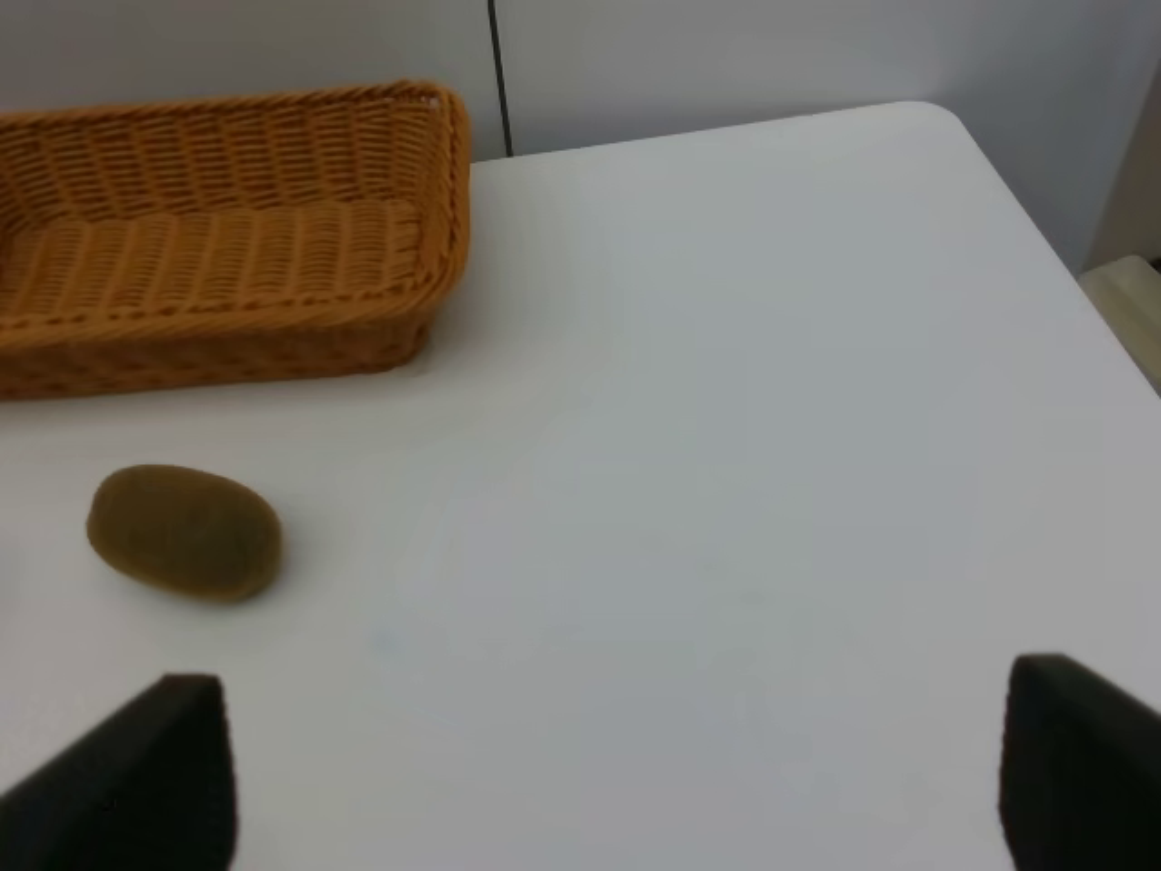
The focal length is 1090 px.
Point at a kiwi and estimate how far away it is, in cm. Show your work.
Pixel: (184, 530)
Edges: (91, 504), (281, 558)
Span in pixels = sqrt((281 - 91)^2 + (558 - 504)^2) = 198 px
Physical span ≈ 7.6 cm
Depth = focal length * physical span / span in pixels = 1090 * 7.6 / 198 = 41.8 cm
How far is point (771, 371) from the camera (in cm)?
53.2
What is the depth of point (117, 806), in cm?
9.5
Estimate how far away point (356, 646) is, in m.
0.44
